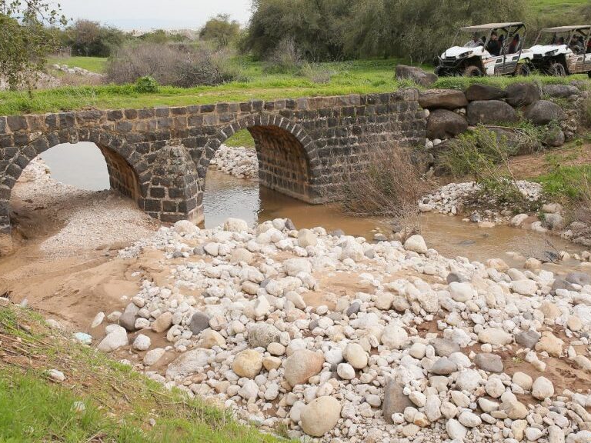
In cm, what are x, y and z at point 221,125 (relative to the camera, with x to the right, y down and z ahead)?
(-150, -193, 1245)

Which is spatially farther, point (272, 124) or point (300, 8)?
point (300, 8)

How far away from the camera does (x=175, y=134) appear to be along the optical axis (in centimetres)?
1197

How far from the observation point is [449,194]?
543 inches

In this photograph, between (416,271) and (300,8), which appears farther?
(300,8)

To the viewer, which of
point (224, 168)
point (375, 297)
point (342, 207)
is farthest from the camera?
point (224, 168)

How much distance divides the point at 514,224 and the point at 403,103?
4.13 m

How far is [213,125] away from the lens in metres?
12.3

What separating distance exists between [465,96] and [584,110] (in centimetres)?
290

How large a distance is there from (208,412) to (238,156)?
15.2m

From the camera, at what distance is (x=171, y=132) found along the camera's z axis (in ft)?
39.1

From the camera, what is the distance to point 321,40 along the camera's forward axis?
27.8 metres

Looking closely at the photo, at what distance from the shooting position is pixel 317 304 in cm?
689

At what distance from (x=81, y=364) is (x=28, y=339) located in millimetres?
468

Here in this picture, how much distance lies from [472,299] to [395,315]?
872 millimetres

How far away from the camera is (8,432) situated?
3032 mm

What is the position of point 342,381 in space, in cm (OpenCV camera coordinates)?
(42, 144, 557)

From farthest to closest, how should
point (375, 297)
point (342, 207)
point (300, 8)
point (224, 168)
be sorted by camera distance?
point (300, 8)
point (224, 168)
point (342, 207)
point (375, 297)

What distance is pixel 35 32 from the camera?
5.74 metres

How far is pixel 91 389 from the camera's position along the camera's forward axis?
4347 millimetres

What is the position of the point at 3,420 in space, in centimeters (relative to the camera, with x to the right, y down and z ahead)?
(-148, 101, 312)

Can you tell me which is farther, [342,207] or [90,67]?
[90,67]

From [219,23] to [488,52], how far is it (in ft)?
93.8
